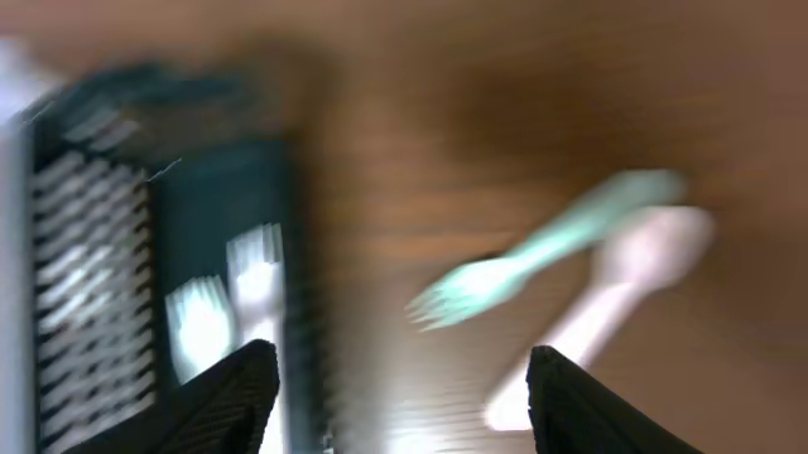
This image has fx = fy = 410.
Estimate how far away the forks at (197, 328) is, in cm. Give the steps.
True size ≈ 4.2 cm
Opposite edges: (169, 332), (233, 324)
Size in the image = sqrt((233 - 169)^2 + (332 - 324)^2) = 64 px
Distance = focal length * true size / size in the image = 410 * 4.2 / 64 = 26.9 cm
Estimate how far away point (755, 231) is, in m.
0.233
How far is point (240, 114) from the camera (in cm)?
27.1
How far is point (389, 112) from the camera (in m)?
0.263
